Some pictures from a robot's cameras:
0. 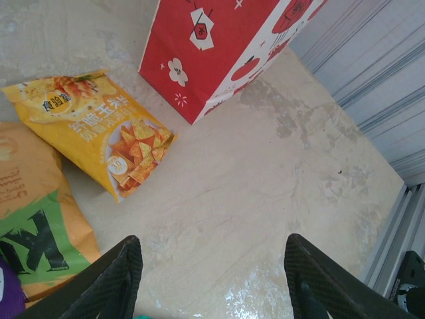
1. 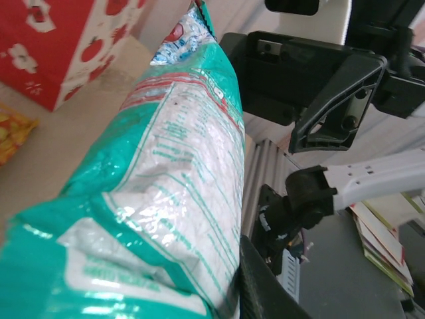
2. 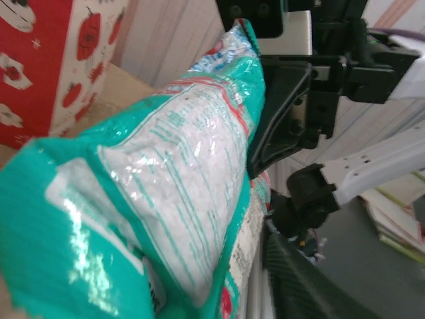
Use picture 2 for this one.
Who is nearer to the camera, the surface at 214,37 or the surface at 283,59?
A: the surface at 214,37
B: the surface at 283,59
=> B
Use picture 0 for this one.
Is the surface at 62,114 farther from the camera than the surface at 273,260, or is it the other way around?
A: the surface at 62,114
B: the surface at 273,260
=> B
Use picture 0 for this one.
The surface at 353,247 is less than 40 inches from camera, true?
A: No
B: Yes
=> B
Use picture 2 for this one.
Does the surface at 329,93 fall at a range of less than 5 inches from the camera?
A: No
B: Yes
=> A
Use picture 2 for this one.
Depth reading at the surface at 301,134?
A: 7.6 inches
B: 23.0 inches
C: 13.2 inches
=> A
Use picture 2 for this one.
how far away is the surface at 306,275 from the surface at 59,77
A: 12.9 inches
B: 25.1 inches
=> A
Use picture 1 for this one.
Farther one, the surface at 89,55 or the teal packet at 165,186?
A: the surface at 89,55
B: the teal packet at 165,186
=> A
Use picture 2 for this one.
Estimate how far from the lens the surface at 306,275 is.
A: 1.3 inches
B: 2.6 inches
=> B
